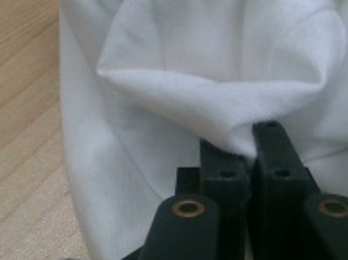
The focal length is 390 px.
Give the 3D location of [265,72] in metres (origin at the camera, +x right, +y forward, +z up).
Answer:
(0.022, 0.093, 0.014)

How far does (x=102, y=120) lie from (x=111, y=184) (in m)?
0.017

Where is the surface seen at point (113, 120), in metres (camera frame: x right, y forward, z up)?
(-0.016, 0.102, 0.003)

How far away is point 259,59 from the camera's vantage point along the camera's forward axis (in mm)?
94

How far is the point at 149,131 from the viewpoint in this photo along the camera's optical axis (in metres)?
0.101

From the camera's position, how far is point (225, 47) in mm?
98

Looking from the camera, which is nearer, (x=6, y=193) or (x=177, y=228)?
(x=177, y=228)

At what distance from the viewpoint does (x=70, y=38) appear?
0.131m

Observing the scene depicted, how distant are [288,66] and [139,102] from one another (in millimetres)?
36

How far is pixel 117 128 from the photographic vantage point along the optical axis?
0.102 m

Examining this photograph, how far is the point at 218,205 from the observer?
3.08 inches

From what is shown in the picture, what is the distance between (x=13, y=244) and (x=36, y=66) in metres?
0.057

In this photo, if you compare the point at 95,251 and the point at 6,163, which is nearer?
the point at 95,251

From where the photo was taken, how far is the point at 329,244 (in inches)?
2.36

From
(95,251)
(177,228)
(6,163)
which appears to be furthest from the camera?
(6,163)

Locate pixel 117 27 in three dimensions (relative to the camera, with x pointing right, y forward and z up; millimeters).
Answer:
(-14, 96, 25)

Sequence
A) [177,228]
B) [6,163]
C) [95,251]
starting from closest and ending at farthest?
[177,228]
[95,251]
[6,163]

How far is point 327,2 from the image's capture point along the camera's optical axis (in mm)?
96

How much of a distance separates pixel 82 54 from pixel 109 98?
0.97 inches

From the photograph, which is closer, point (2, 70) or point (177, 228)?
point (177, 228)

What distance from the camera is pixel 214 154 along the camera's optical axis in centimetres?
8.5

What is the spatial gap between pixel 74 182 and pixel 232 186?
0.046 m

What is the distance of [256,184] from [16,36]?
99 millimetres
